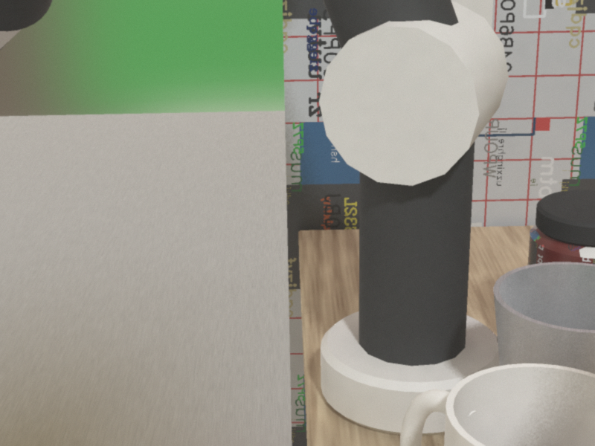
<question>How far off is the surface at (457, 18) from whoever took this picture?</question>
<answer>0.557m</answer>
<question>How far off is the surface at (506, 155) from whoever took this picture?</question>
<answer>0.882m</answer>
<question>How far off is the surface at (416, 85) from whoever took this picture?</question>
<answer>0.517m</answer>
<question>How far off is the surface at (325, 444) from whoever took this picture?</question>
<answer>0.576m</answer>
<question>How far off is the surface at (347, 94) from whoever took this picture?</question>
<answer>0.532m</answer>
